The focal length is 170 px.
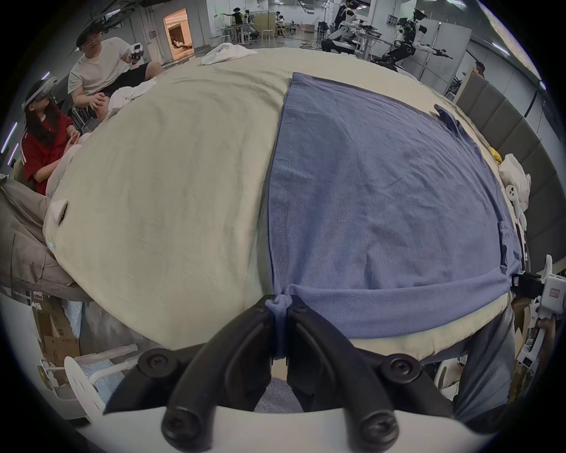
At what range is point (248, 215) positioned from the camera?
5.89 inches

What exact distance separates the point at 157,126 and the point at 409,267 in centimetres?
44.3

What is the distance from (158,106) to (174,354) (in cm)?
49.0

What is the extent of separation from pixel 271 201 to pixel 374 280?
116 millimetres

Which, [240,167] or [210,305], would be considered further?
[240,167]

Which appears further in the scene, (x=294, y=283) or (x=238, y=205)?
(x=238, y=205)

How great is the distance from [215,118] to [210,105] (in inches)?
2.46

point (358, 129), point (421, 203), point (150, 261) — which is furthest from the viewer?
point (358, 129)

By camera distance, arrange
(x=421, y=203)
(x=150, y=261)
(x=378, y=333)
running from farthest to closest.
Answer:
1. (x=421, y=203)
2. (x=150, y=261)
3. (x=378, y=333)

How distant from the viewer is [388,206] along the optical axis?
0.503ft

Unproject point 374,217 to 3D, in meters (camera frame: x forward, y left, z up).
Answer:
(0.148, -0.089, 0.010)

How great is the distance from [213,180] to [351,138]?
0.181 meters

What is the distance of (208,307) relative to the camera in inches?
4.69

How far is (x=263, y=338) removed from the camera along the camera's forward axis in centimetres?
7.5

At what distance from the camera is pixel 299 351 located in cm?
7.2

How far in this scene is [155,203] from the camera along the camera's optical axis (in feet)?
0.511

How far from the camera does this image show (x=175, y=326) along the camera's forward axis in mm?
110

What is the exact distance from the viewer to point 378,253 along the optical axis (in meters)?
0.134

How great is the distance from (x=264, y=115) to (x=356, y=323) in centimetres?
27.5

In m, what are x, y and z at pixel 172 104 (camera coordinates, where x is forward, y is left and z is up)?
(0.255, 0.250, 0.277)

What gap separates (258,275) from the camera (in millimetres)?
130

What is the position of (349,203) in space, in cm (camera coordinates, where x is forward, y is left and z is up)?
(15.4, -6.5, 2.3)

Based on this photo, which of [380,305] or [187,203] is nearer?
[380,305]
